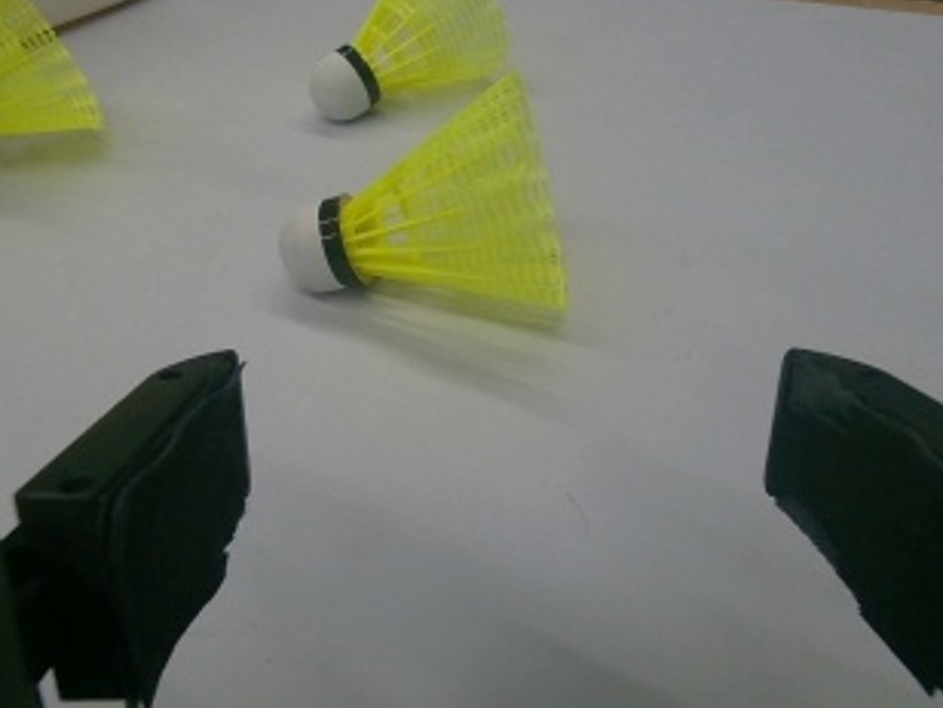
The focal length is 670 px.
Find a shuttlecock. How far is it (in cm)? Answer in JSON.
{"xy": [430, 44], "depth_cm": 27.8}
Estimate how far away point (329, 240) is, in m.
0.183
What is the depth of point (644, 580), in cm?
13.5
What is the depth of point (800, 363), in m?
0.090
